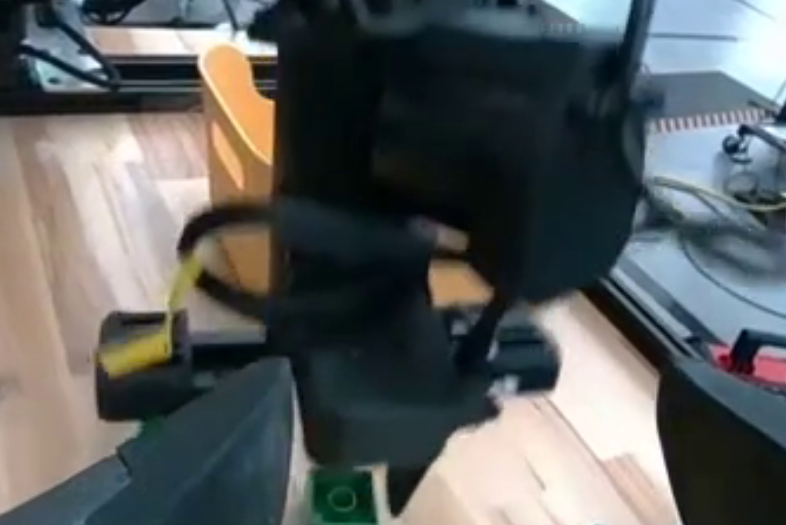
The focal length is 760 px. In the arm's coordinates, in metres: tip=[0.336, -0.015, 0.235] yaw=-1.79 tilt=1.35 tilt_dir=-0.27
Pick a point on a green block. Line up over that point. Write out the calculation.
Green block: at (340, 507)
Going straight down, the gripper lands: below the image
Error right in the image ≈ 0.003 m
Error up in the image ≈ 0.154 m
Image right, in the arm's axes = (cos(yaw), sin(yaw)) = (cos(-1.79), sin(-1.79)) = (-0.217, -0.976)
Image up, in the arm's axes = (-sin(yaw), cos(yaw)) = (0.976, -0.217)
Move = error right * image right + error up * image up = 0.003 * (-0.217, -0.976) + 0.154 * (0.976, -0.217) = (0.150, -0.036) m
Goal = tip + move = (0.336, -0.015) + (0.150, -0.036) = (0.486, -0.051) m
Length of the move = sqrt(0.150^2 + (-0.036)^2) = 0.154 m
Lined up before the move (within 0.02 m)? 0.154 >= 0.02, so no
